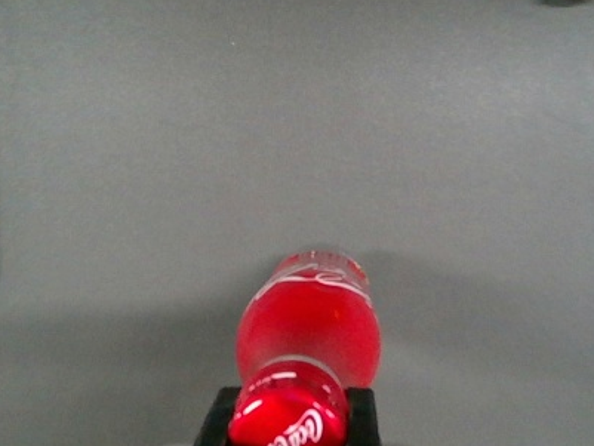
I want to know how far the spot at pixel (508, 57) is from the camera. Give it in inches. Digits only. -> 13.4
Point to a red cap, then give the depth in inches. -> (288, 431), 5.0 inches
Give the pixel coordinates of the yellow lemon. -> not in this picture
